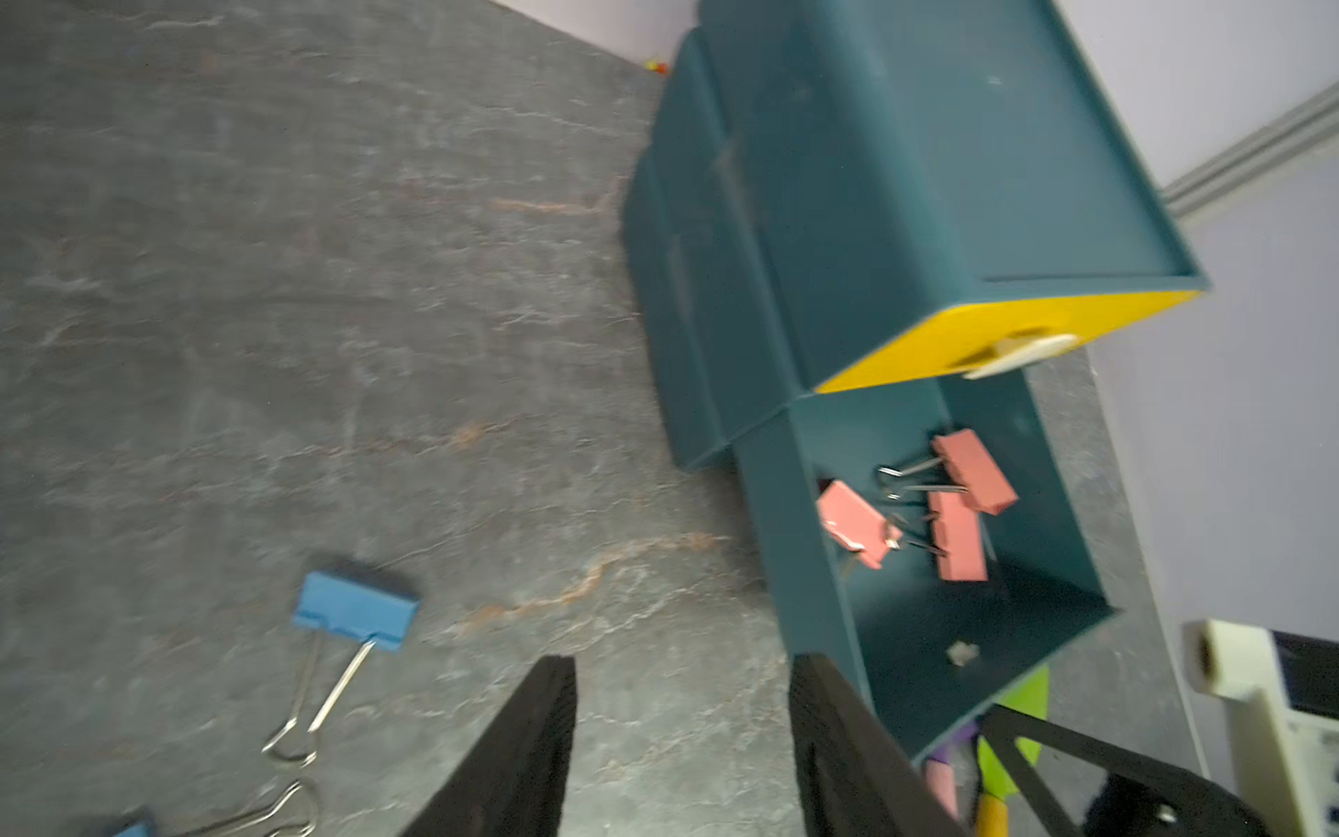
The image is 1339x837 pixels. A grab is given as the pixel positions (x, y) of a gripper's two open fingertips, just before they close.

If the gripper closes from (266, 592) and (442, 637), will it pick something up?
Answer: Yes

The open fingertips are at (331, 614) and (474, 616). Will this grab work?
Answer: No

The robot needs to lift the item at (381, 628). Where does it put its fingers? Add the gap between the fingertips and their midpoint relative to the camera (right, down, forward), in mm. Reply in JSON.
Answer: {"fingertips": [[335, 662], [382, 564]], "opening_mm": 46, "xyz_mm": [-163, 97, 243]}

